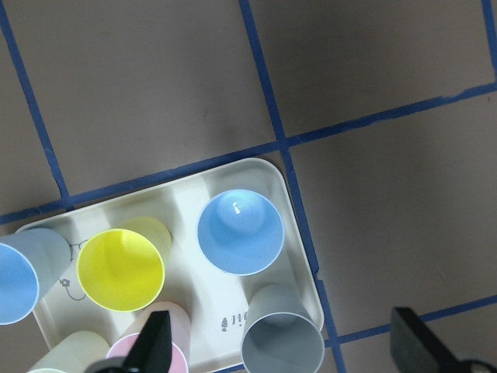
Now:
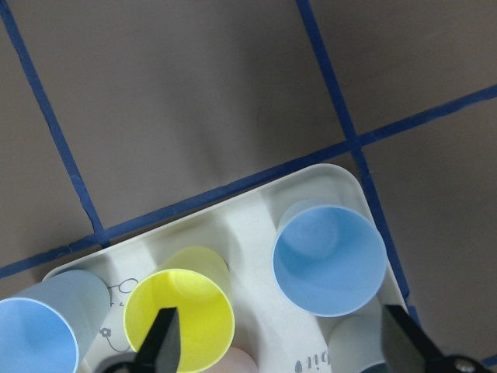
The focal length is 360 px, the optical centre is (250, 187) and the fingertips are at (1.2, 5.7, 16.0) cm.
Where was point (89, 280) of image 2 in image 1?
[54, 237]
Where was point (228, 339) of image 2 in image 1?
[158, 288]
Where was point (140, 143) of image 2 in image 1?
[105, 127]
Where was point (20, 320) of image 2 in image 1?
out of view
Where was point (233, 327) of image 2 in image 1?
[163, 280]
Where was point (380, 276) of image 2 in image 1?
[278, 249]
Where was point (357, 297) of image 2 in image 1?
[262, 263]
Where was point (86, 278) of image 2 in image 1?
[51, 235]
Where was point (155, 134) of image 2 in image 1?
[118, 121]
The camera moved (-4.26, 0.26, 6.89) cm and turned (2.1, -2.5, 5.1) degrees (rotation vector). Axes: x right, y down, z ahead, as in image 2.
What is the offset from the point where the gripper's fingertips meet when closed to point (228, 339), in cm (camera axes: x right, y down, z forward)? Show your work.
Match in image 1: (158, 288)
Lens distortion: small
Corrected for the turn = (158, 288) rotated by (-2.1, 2.5, -5.1) degrees = (183, 308)
Disparity in x = 183 − 228 = -45 px
Pixels from centre = 183 − 250 = -67 px
Depth = (focal length × move right − pixels from centre × move ahead) / disparity = (360 × (-4.26) − (-67) × 6.89) / (-45) = (-1533.6 − (-461.63)) / (-45) = -1071.97 / (-45) = 23.8 cm
Right of the camera = (x − centre x) × depth / focal length = (228 − 250) × 23.8 / 360 = -1.5 cm
Down from the camera = (y − centre y) × depth / focal length = (339 − 187) × 23.8 / 360 = 10.0 cm
Offset = (right, down, depth) − fingertips = (-1.5, 10.0, 23.8) − (1.2, 5.7, 16.0) = (-2.7, 4.3, 7.8) cm
Between the fingers? no
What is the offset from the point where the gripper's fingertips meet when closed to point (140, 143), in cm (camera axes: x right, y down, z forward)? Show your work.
Match in image 1: (105, 127)
Lens distortion: small
Corrected for the turn = (105, 127) rotated by (-2.1, 2.5, -5.1) degrees = (120, 153)
Disparity in x = 120 − 140 = -20 px
Pixels from centre = 120 − 250 = -130 px
Depth = (focal length × move right − pixels from centre × move ahead) / disparity = (360 × (-4.26) − (-130) × 6.89) / (-20) = (-1533.6 − (-895.7)) / (-20) = -637.9 / (-20) = 31.9 cm
Right of the camera = (x − centre x) × depth / focal length = (140 − 250) × 31.9 / 360 = -9.7 cm
Down from the camera = (y − centre y) × depth / focal length = (143 − 187) × 31.9 / 360 = -3.9 cm
Offset = (right, down, depth) − fingertips = (-9.7, -3.9, 31.9) − (1.2, 5.7, 16.0) = (-10.9, -9.6, 15.9) cm
Between the fingers? no
